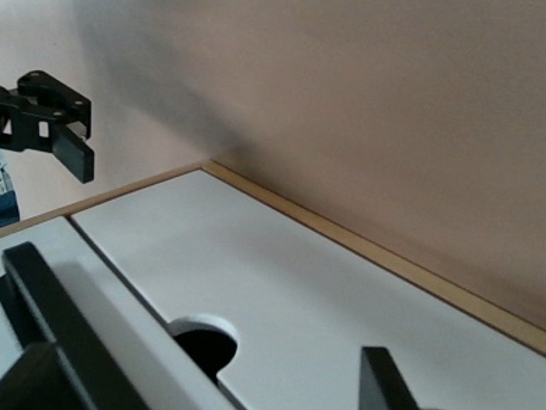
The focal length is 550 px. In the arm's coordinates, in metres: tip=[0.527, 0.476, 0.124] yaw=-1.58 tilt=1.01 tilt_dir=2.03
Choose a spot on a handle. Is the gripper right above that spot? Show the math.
Handle: at (84, 364)
Where the gripper would land: (213, 360)
Error right in the image: about -0.027 m
Error up in the image: about -0.005 m
Image right, in the arm's axes = (cos(yaw), sin(yaw)) = (cos(-1.58), sin(-1.58)) = (-0.009, -1.000)
Image up, in the arm's axes = (-sin(yaw), cos(yaw)) = (1.000, -0.009)
Move = error right * image right + error up * image up = -0.027 * (-0.009, -1.000) + (-0.005) * (1.000, -0.009) = (-0.005, 0.027) m
Goal = tip + move = (0.527, 0.476) + (-0.005, 0.027) = (0.522, 0.503) m
Length of the move = sqrt((-0.005)^2 + 0.027^2) = 0.027 m
Lined up (within 0.02 m)? 0.027 >= 0.02, so no
